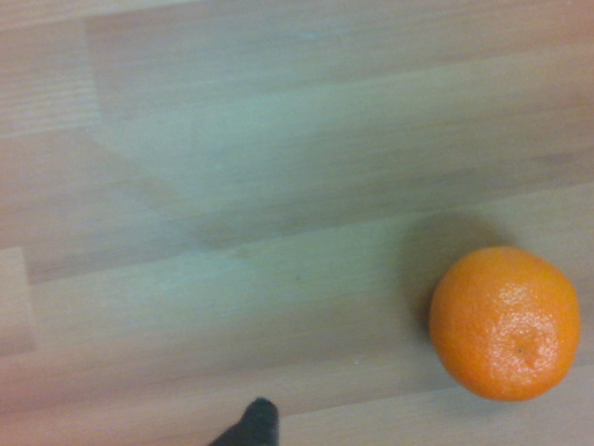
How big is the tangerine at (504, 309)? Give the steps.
Physical size ≈ 5.2 cm
Edge pixels: (504, 247), (504, 400)
Size in the image = 400 − 247 = 153 px
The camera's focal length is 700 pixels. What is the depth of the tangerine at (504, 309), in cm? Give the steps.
Distance = focal length × physical size ÷ size in the image = 700 × 5.2 ÷ 153 = 23.8 cm
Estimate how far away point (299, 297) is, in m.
0.273
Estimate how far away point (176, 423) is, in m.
0.275
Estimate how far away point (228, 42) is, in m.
0.273
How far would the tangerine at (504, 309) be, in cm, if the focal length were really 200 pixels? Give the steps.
Distance = focal length × physical size ÷ size in the image = 200 × 5.2 ÷ 153 = 6.8 cm
